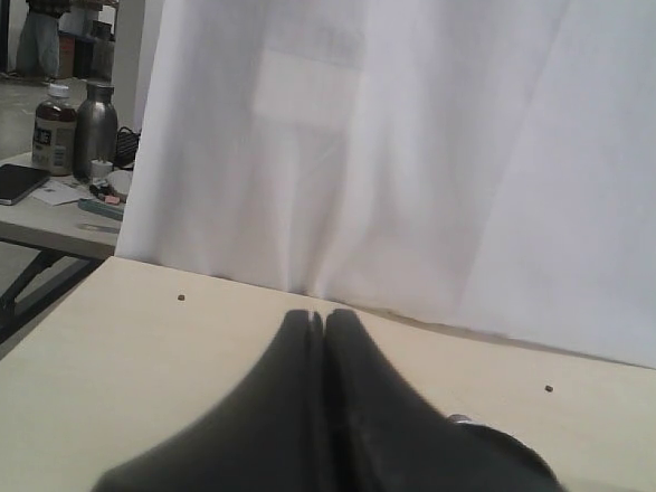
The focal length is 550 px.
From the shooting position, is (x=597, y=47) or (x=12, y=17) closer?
(x=597, y=47)

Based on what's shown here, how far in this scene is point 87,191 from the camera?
3.257ft

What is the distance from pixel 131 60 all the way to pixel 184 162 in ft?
8.558

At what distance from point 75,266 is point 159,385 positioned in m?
0.880

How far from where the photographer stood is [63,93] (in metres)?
1.029

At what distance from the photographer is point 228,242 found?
712 mm

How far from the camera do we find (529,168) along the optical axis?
2.220ft

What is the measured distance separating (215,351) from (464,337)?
331 millimetres

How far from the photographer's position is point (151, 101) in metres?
0.658

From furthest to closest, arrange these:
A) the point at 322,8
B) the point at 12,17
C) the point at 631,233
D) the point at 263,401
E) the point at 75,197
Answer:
the point at 12,17, the point at 75,197, the point at 631,233, the point at 322,8, the point at 263,401

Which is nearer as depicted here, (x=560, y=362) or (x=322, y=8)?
(x=322, y=8)

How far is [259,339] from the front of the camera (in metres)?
0.610

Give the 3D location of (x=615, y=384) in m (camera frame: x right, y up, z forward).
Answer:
(0.352, -0.169, 0.687)

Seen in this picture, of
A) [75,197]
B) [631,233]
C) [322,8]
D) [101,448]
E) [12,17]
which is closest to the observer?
[101,448]

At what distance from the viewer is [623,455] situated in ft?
1.812

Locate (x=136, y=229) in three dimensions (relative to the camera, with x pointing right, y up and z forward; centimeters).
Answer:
(-24.8, 2.1, 71.6)

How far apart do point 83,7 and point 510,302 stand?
14.401 feet

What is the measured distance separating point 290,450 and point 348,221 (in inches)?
24.88

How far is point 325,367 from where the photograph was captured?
3.87 inches

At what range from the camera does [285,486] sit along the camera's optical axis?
54mm

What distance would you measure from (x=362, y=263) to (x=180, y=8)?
37.6 centimetres

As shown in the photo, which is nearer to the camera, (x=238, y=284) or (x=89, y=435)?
(x=89, y=435)

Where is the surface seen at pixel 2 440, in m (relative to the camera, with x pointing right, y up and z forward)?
(-0.236, -0.141, 0.409)
